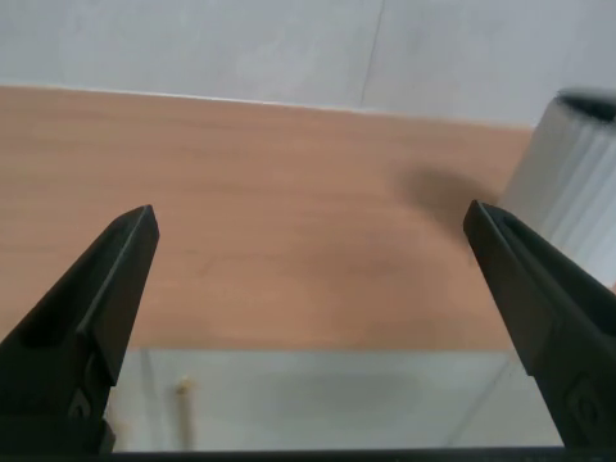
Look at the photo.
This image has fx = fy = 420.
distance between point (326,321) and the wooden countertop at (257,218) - 18.1 centimetres
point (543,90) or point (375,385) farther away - point (543,90)
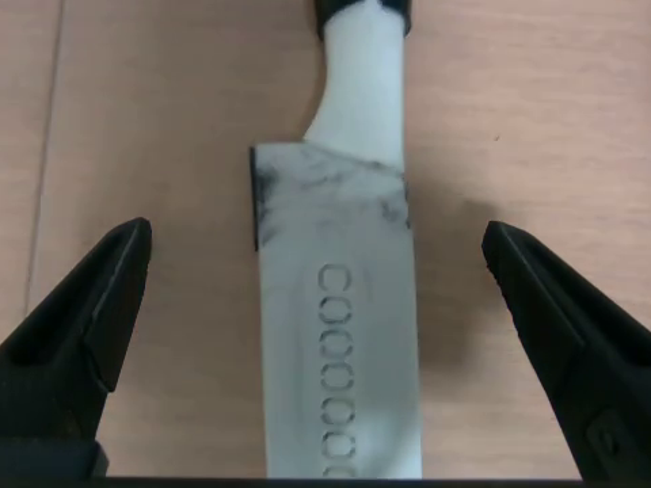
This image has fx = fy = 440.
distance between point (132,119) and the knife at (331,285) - 8.7 centimetres
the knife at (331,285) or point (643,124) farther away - point (643,124)
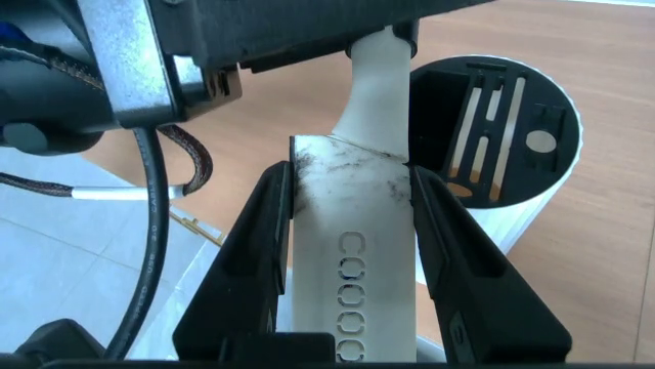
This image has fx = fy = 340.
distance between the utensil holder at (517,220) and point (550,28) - 49.7 centimetres
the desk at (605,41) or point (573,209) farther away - the desk at (605,41)
